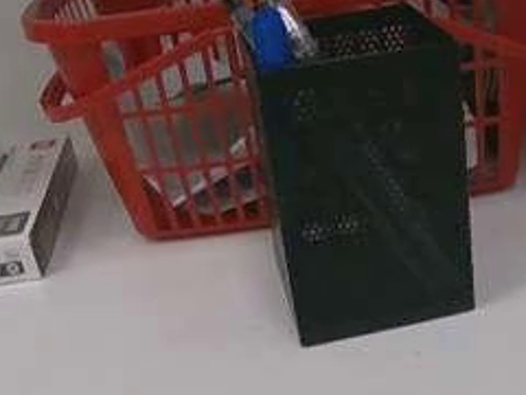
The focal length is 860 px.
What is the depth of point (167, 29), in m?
0.355
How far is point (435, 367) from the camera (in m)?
0.316
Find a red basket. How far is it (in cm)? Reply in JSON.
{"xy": [198, 132], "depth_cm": 39.2}
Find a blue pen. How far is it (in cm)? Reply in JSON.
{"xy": [275, 40], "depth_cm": 27.9}
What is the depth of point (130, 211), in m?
0.421
